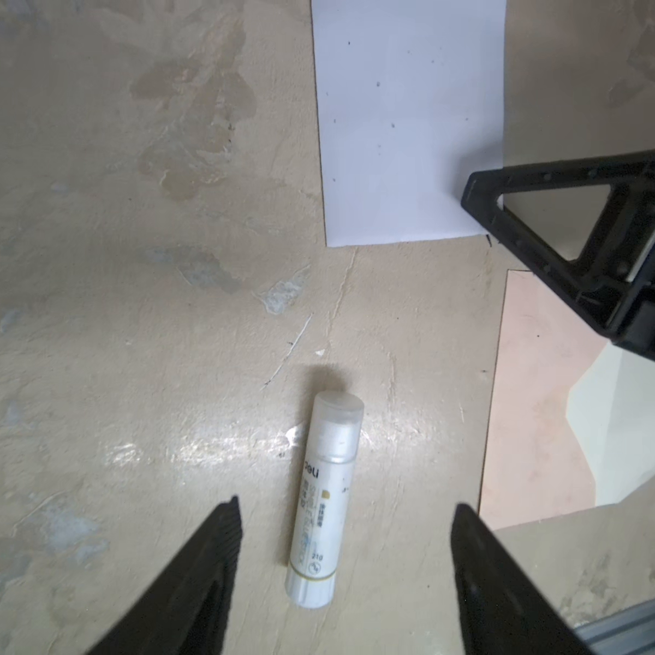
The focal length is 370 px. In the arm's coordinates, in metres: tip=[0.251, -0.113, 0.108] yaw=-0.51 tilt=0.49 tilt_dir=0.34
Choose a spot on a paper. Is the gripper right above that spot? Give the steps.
Paper: pixel (409, 58)
Where the gripper would land: (274, 403)
Gap right in the image ≈ 0.063 m
Gap up in the image ≈ 0.154 m
Image right, in the arm's axes = (cos(yaw), sin(yaw)) = (cos(-0.51), sin(-0.51)) = (0.873, -0.488)
Image up, in the arm's axes = (-sin(yaw), cos(yaw)) = (0.488, 0.873)
Move = gap right × image right + gap up × image up = 0.063 × (0.873, -0.488) + 0.154 × (0.488, 0.873) = (0.130, 0.104) m
Goal = tip + move = (0.251, -0.113) + (0.130, 0.104) = (0.381, -0.009) m
Distance to move = √(0.130² + 0.104²) = 0.166 m
Lined up (within 0.02 m)? 0.166 ≥ 0.02, so no
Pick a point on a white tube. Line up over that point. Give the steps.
White tube: pixel (336, 421)
Where the gripper would land: (274, 403)
Gap right in the image ≈ 0.026 m
Gap up in the image ≈ -0.005 m
Image right, in the arm's axes = (cos(yaw), sin(yaw)) = (cos(-0.51), sin(-0.51)) = (0.873, -0.488)
Image up, in the arm's axes = (-sin(yaw), cos(yaw)) = (0.488, 0.873)
Move = gap right × image right + gap up × image up = 0.026 × (0.873, -0.488) + (-0.005) × (0.488, 0.873) = (0.020, -0.017) m
Goal = tip + move = (0.251, -0.113) + (0.020, -0.017) = (0.271, -0.130) m
Distance to move = √(0.020² + (-0.017)²) = 0.026 m
Already lined up (within 0.02 m)? 0.026 ≥ 0.02, so no
